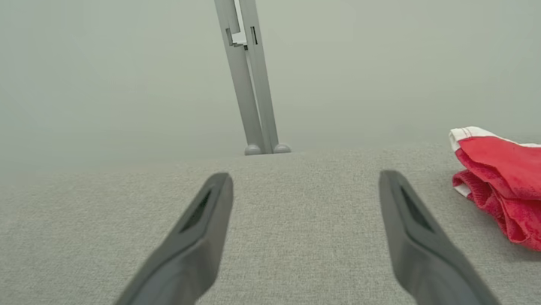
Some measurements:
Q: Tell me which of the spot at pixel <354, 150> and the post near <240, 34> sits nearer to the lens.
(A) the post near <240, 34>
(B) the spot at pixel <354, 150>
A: (B)
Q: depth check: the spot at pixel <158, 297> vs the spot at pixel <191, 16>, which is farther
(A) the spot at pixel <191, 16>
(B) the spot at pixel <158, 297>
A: (A)
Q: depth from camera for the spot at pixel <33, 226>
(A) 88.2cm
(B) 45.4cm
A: (B)
